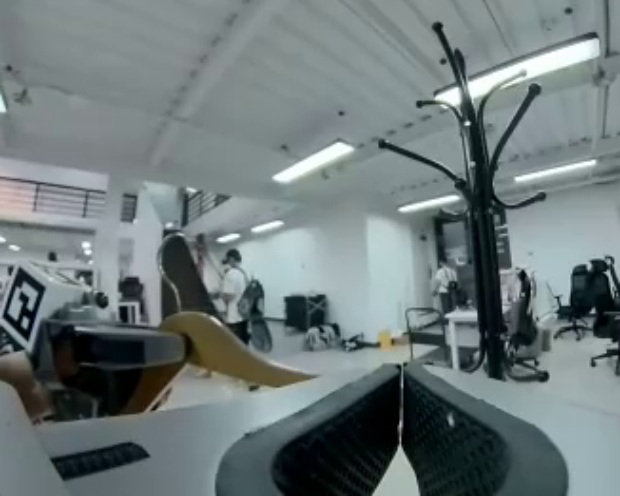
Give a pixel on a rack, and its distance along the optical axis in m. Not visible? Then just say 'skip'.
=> (480, 217), 0.5 meters
